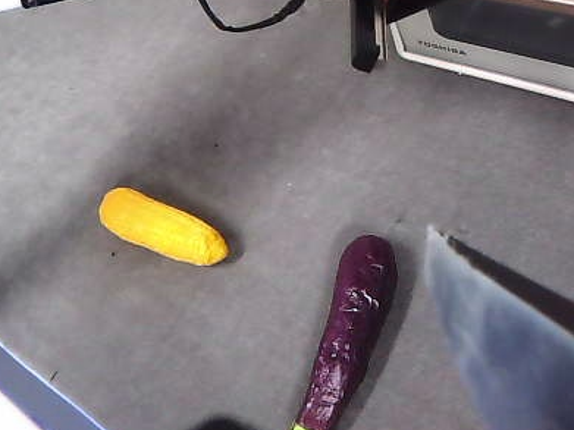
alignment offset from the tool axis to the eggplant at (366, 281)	109 millimeters to the right, then 202 millimeters down
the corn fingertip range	446 millimeters
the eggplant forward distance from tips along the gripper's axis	280 millimeters
